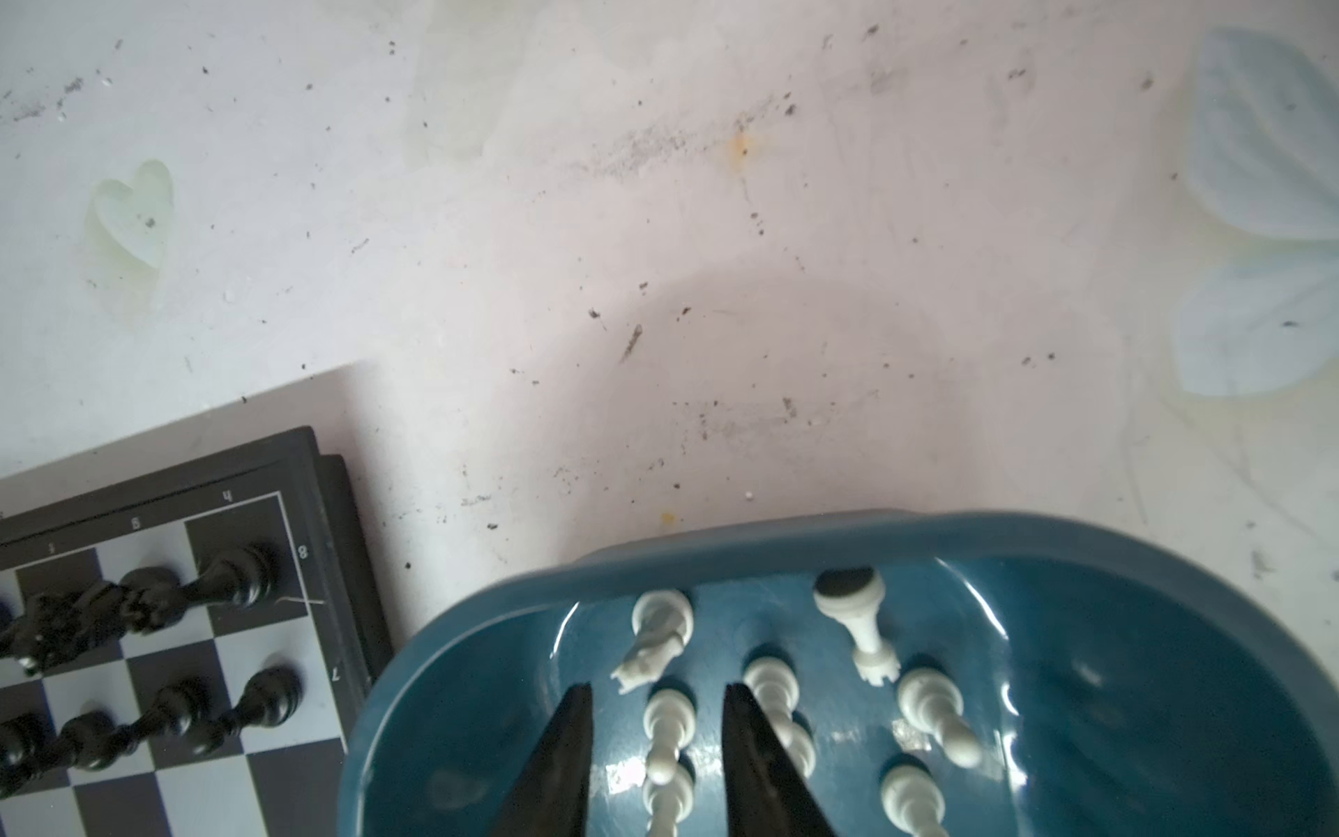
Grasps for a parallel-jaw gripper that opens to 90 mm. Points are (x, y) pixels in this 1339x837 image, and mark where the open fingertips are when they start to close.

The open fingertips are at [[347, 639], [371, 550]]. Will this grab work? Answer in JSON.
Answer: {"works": false, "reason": "misses"}

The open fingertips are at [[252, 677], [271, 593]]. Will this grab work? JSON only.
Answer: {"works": false, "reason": "slips"}

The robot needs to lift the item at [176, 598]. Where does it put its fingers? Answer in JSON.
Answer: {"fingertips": [[216, 519], [255, 641]]}

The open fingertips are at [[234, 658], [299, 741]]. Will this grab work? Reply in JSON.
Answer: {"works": true}

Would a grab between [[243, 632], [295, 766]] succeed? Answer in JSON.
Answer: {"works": true}

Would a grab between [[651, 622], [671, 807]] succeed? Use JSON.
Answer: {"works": false, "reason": "blocked"}

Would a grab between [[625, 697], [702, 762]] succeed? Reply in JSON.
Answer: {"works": true}

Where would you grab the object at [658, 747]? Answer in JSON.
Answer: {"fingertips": [[610, 688], [732, 755]]}

